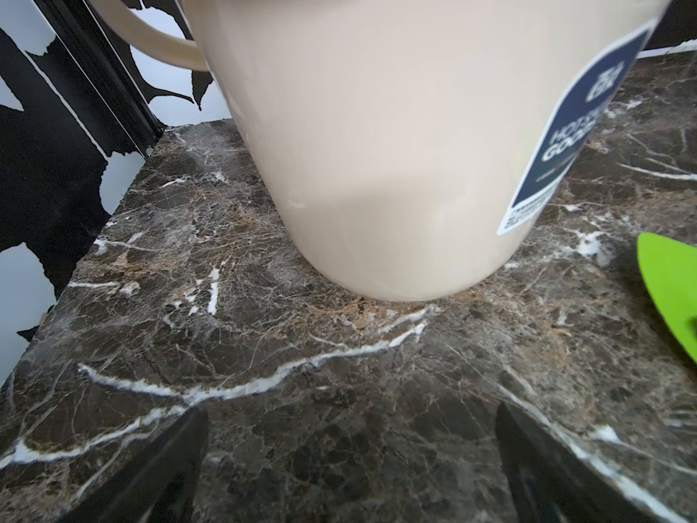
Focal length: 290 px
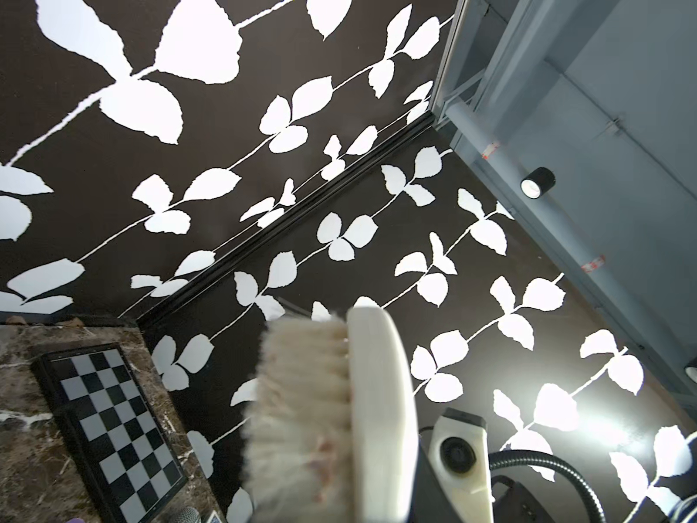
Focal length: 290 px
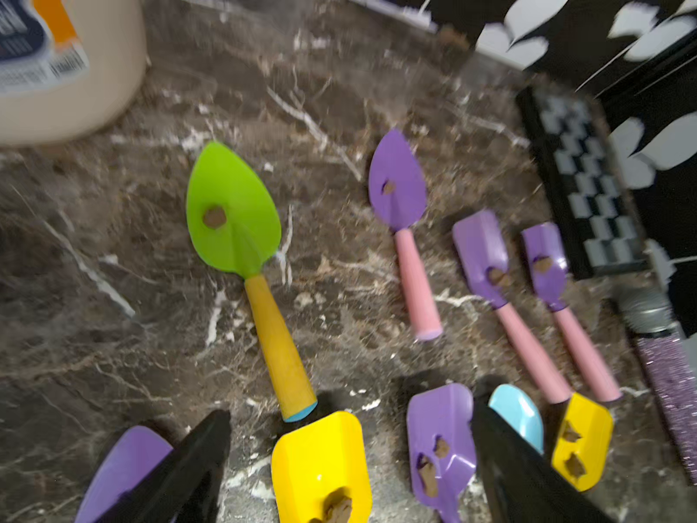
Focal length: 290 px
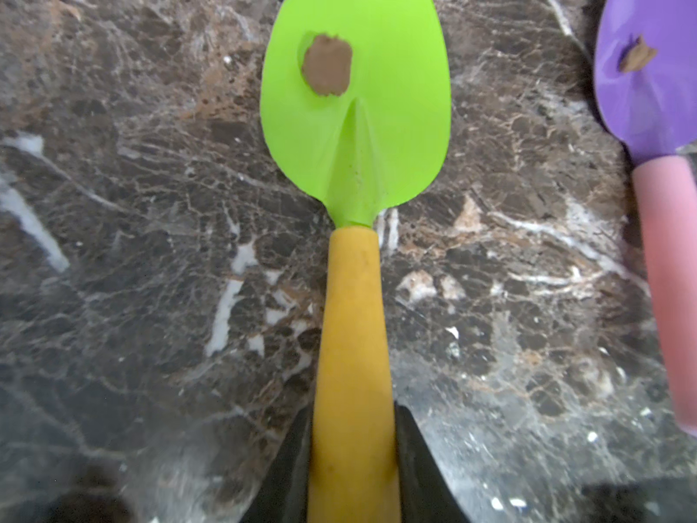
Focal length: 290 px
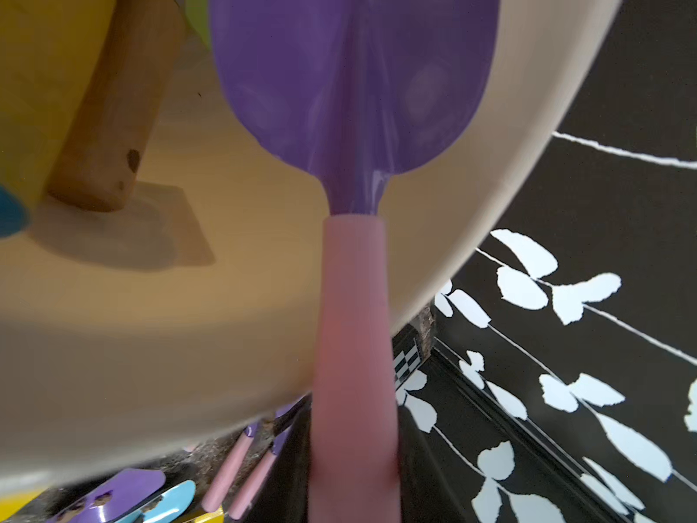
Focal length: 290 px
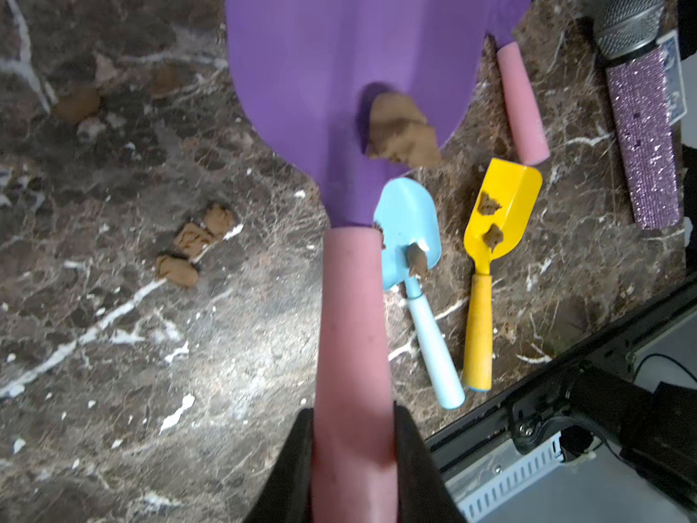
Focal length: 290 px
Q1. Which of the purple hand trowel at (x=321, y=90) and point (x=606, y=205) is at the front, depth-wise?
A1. the purple hand trowel at (x=321, y=90)

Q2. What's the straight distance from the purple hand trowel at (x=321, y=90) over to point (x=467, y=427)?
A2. approximately 352 mm

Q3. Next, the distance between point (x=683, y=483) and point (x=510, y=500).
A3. approximately 173 mm

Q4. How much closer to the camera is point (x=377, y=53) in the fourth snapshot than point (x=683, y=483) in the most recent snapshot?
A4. 138 mm

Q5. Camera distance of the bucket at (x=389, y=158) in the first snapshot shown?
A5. approximately 93 mm

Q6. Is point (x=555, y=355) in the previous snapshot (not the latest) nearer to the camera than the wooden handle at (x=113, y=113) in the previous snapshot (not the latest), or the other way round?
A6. the wooden handle at (x=113, y=113) in the previous snapshot (not the latest)

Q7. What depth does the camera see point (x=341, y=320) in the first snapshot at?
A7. approximately 188 mm

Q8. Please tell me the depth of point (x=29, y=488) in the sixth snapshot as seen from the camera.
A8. approximately 200 mm

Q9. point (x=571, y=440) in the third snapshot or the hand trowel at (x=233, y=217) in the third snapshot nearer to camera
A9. the hand trowel at (x=233, y=217) in the third snapshot

